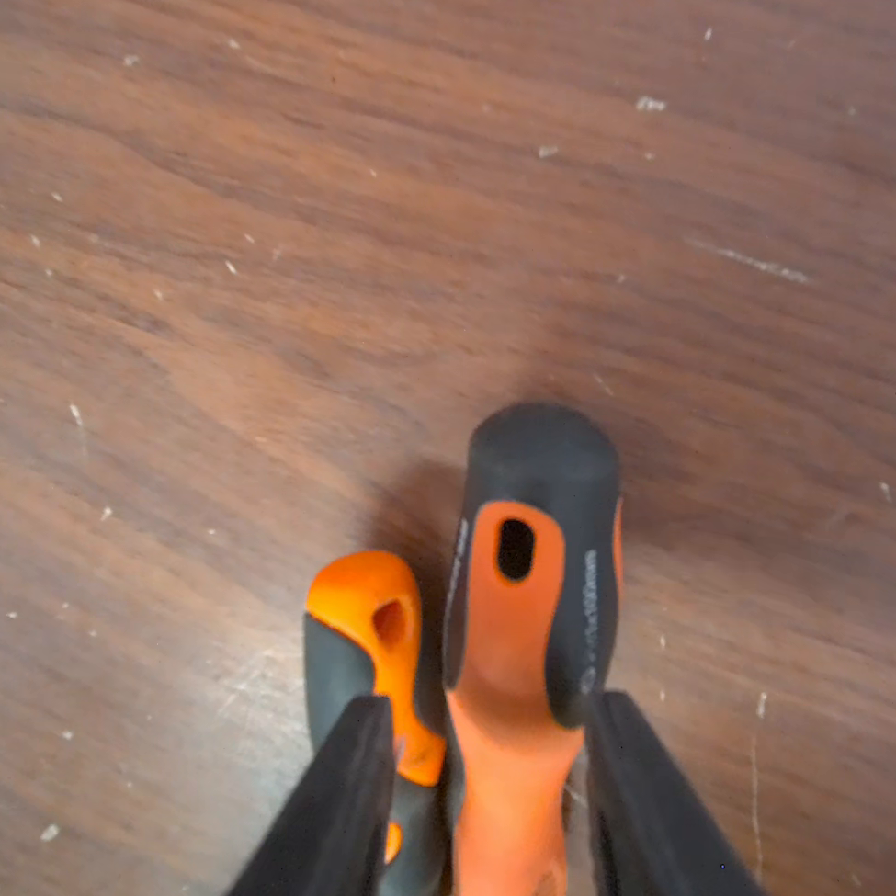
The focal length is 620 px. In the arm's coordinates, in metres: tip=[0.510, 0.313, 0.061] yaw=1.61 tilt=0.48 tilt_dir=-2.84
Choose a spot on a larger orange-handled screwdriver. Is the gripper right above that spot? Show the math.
Larger orange-handled screwdriver: pixel (516, 645)
Spot straight below the gripper: (498, 712)
Error right in the picture ≈ 0.002 m
Error up in the picture ≈ 0.011 m
Picture right, in the arm's axes = (cos(yaw), sin(yaw)) = (cos(1.61), sin(1.61)) = (-0.039, 0.999)
Picture up, in the arm's axes = (-sin(yaw), cos(yaw)) = (-0.999, -0.039)
Move = error right · picture right + error up · picture up = 0.002 · (-0.039, 0.999) + 0.011 · (-0.999, -0.039) = (-0.011, 0.002) m
Target = tip + move = (0.510, 0.313) + (-0.011, 0.002) = (0.499, 0.315) m
Distance to move = √((-0.011)² + 0.002²) = 0.011 m
Lined up (within 0.02 m)? 0.011 < 0.02, so yes
